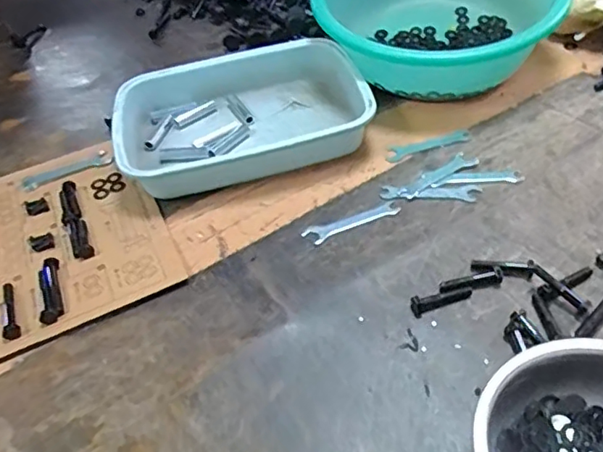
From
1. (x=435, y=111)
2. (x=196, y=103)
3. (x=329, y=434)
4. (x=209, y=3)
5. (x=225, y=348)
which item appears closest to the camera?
(x=329, y=434)

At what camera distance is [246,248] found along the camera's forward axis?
634 millimetres

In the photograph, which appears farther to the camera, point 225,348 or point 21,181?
point 21,181

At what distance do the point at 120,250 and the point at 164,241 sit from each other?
49 mm

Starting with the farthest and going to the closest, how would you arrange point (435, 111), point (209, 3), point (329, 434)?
point (209, 3) > point (435, 111) > point (329, 434)

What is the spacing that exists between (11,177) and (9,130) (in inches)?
5.83

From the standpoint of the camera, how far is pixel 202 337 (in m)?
0.551

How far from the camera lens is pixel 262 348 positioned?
0.529 m

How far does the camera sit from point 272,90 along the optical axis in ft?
2.811

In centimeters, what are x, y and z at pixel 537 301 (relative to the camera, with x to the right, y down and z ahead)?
(22.5, 7.2, 52.7)

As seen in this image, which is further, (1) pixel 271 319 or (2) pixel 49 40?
(2) pixel 49 40

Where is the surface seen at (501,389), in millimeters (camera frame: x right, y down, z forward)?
(152, 124, 421)

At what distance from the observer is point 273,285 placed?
22.81 inches

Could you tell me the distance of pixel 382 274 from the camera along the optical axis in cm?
57.8

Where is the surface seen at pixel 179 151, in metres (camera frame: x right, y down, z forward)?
(-0.165, -0.101, 0.767)

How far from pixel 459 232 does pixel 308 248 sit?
0.544ft

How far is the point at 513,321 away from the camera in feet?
1.662

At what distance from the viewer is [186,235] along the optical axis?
2.150 feet

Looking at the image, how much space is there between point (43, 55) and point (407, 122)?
29.18 inches

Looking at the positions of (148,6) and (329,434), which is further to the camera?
(148,6)

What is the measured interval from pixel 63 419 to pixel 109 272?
0.551 ft

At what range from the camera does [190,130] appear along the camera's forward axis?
82.6cm

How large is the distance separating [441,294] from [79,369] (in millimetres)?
356
